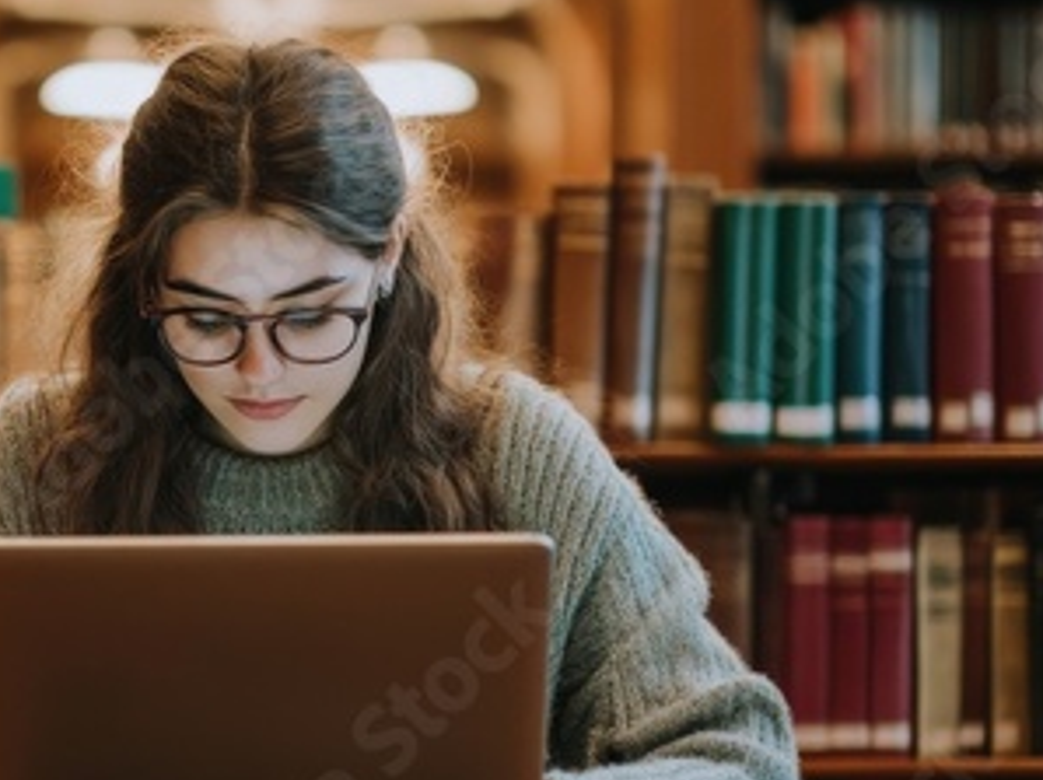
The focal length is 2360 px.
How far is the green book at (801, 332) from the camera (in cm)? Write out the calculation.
Opposite edges: (806, 193), (803, 442)
Physical size ≈ 27.0 cm
Size in pixels = √((806 − 803)² + (442 − 193)²) = 249 px
Distance = focal length × physical size ÷ size in pixels = 2360 × 27.0 ÷ 249 = 255.9 cm
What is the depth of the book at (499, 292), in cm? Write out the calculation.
Opposite edges: (524, 211), (516, 365)
Physical size ≈ 17.0 cm
Size in pixels = √((524 − 516)² + (365 − 211)²) = 154 px
Distance = focal length × physical size ÷ size in pixels = 2360 × 17.0 ÷ 154 = 260.5 cm
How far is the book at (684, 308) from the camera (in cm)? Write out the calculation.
Opposite edges: (691, 178), (680, 437)
Physical size ≈ 28.4 cm
Size in pixels = √((691 − 680)² + (437 − 178)²) = 259 px
Distance = focal length × physical size ÷ size in pixels = 2360 × 28.4 ÷ 259 = 258.8 cm
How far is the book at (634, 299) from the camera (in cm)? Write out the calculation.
Opposite edges: (640, 157), (627, 440)
Physical size ≈ 30.9 cm
Size in pixels = √((640 − 627)² + (440 − 157)²) = 283 px
Distance = focal length × physical size ÷ size in pixels = 2360 × 30.9 ÷ 283 = 257.7 cm
